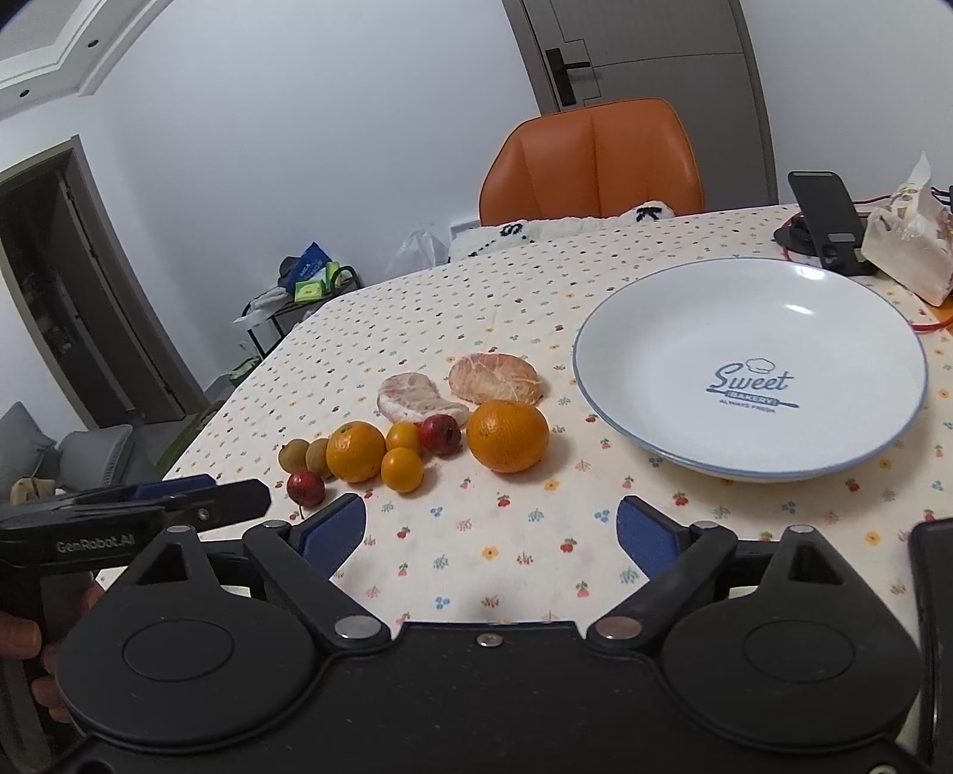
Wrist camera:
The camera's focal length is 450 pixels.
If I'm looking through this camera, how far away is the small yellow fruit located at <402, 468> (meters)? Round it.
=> 0.24 m.
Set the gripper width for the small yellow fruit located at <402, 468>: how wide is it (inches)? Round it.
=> 1 in.
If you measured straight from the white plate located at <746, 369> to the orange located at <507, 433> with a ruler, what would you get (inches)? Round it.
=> 6 in.
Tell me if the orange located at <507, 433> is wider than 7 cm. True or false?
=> False.
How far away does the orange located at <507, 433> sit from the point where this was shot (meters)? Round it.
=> 0.22 m.
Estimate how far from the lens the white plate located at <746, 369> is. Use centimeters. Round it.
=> 23 cm.
